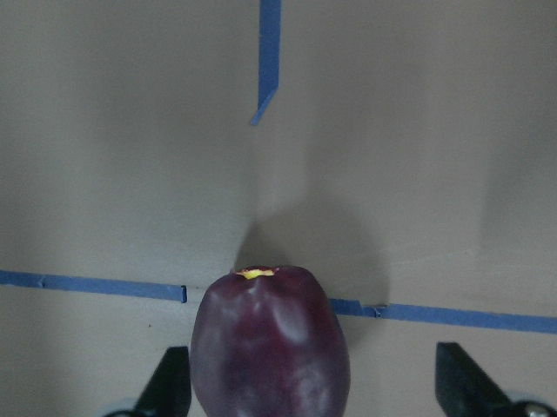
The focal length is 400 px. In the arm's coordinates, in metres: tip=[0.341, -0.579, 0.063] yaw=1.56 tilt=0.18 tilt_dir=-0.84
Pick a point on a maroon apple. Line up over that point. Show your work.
Maroon apple: pixel (270, 356)
Spot straight below the gripper: (311, 336)
Error right in the image: about -0.018 m
Error up in the image: about -0.007 m
Image right, in the arm's axes = (cos(yaw), sin(yaw)) = (cos(1.56), sin(1.56)) = (0.011, 1.000)
Image up, in the arm's axes = (-sin(yaw), cos(yaw)) = (-1.000, 0.011)
Move = error right * image right + error up * image up = -0.018 * (0.011, 1.000) + (-0.007) * (-1.000, 0.011) = (0.007, -0.018) m
Goal = tip + move = (0.341, -0.579) + (0.007, -0.018) = (0.348, -0.597) m
Distance to move = sqrt(0.007^2 + (-0.018)^2) = 0.019 m
Lined up before the move (within 0.02 m)? 0.019 < 0.02, so yes
